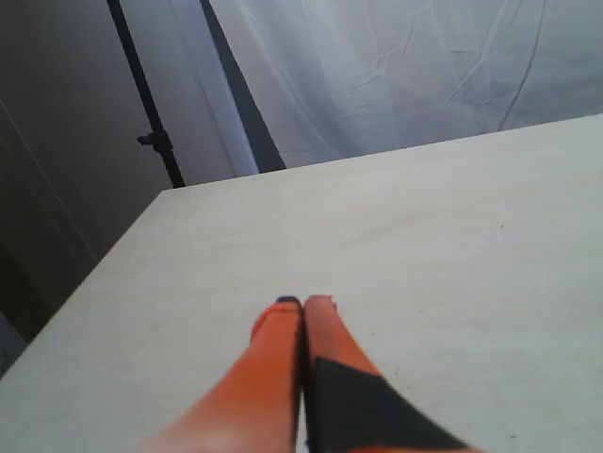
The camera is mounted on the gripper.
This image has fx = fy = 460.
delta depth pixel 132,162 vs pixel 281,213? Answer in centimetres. 53.8
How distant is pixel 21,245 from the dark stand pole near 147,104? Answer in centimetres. 71.1
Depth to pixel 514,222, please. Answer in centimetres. 47.1
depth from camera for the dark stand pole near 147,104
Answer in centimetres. 85.8
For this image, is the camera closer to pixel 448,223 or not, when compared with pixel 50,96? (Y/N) Y
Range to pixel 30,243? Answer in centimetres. 130.2
